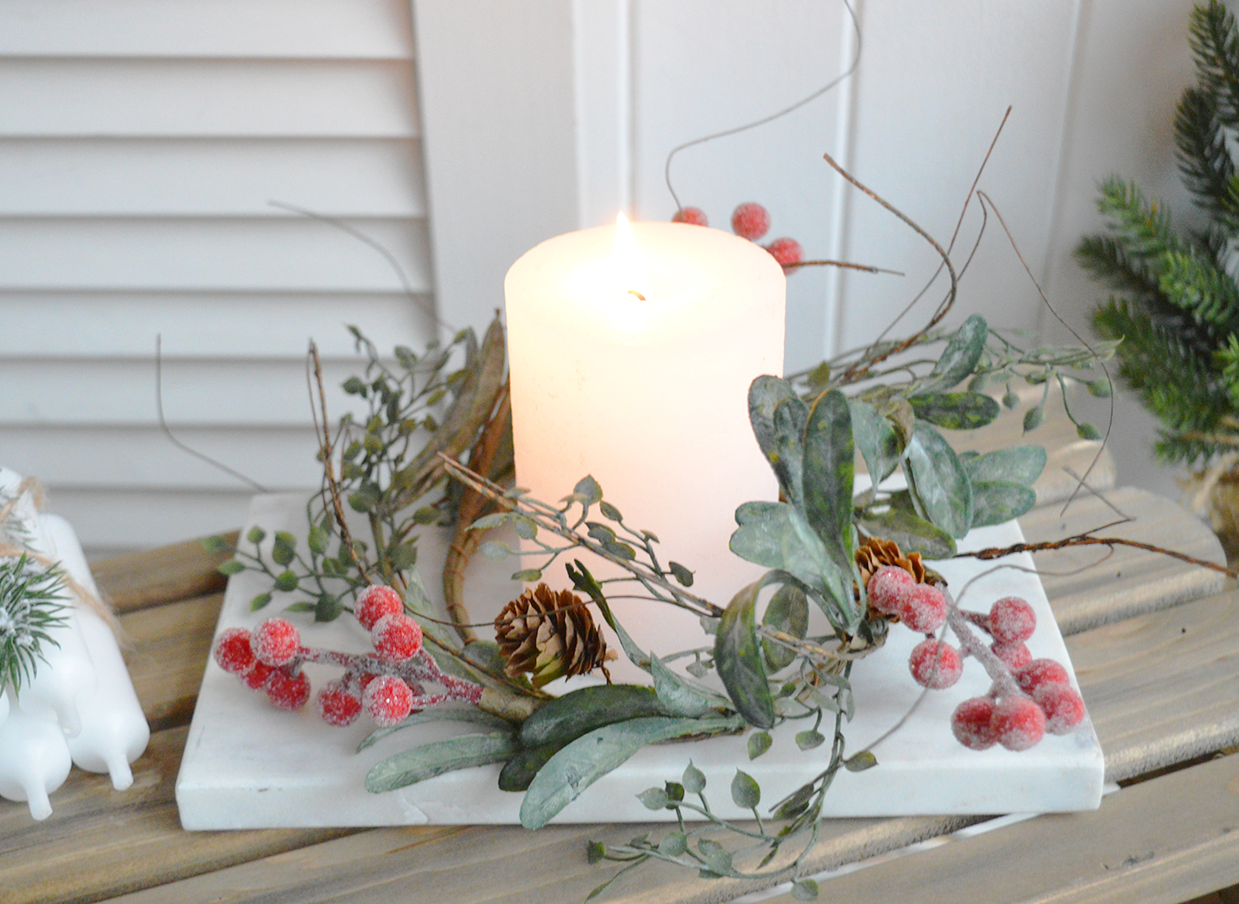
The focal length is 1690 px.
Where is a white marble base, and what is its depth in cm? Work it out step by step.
Location: (331, 767)
Endpoints: (188, 736), (1093, 736)
Span in pixels = 1093 - 188 = 905 px
Real span ≈ 23.6 cm
Depth = focal length × real span / span in pixels = 1690 × 23.6 / 905 = 44.1 cm
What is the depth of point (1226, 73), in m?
0.614
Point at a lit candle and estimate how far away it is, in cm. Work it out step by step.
Location: (650, 386)
Endpoints: (619, 226), (697, 643)
Span in pixels = √((697 - 619)² + (643 - 226)²) = 424 px
Real span ≈ 10.9 cm
Depth = focal length × real span / span in pixels = 1690 × 10.9 / 424 = 43.4 cm
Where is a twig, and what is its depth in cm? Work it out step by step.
Location: (1093, 541)
Endpoints: (957, 554), (1236, 576)
Span in pixels = √((1236 - 957)² + (576 - 554)²) = 280 px
Real span ≈ 7.1 cm
Depth = focal length × real span / span in pixels = 1690 × 7.1 / 280 = 42.9 cm
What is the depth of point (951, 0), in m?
0.648
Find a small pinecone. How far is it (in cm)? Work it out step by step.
Location: (549, 637)
Endpoints: (495, 619), (615, 656)
Span in pixels = √((615 - 495)² + (656 - 619)²) = 126 px
Real span ≈ 3.1 cm
Depth = focal length × real span / span in pixels = 1690 × 3.1 / 126 = 41.6 cm
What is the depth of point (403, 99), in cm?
65.2
